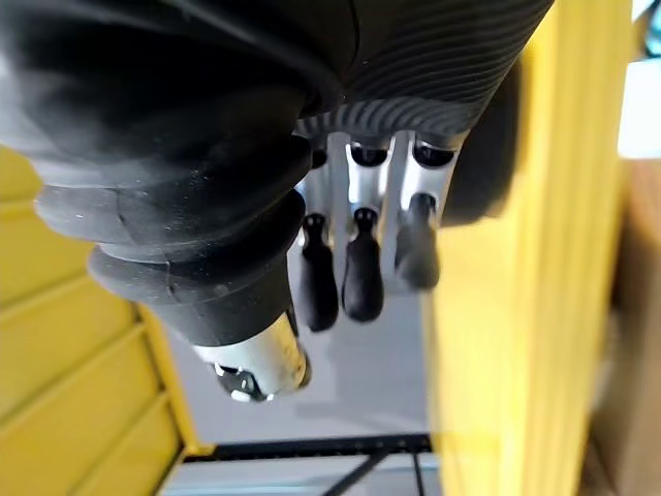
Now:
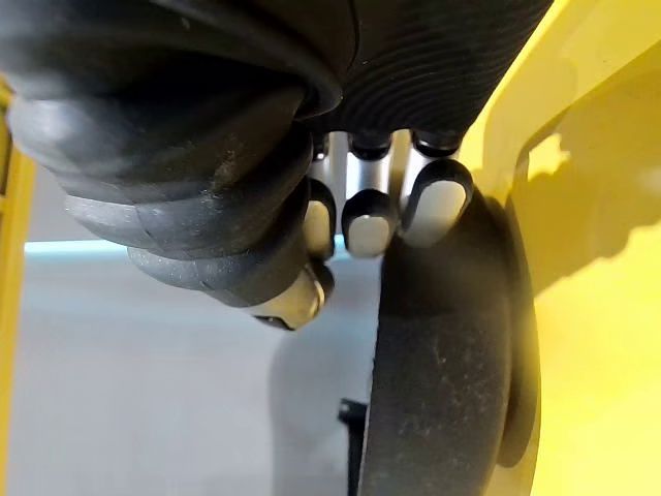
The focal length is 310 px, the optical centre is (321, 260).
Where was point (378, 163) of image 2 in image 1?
moved
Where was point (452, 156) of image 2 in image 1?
on the gripper
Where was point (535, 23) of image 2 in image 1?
on the gripper
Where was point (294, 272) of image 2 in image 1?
on the gripper
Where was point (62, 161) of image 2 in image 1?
on the gripper
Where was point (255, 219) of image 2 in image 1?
on the gripper
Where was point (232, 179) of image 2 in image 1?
on the gripper
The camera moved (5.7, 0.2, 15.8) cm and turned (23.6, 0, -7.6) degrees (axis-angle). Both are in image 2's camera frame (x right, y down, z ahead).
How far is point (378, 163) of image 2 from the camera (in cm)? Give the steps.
In image 1: it moved, so can't triangulate
Depth by eye: about 11.2 cm
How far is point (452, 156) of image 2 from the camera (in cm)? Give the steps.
In image 1: it moves with the camera, so can't triangulate
Depth by eye: about 10.2 cm
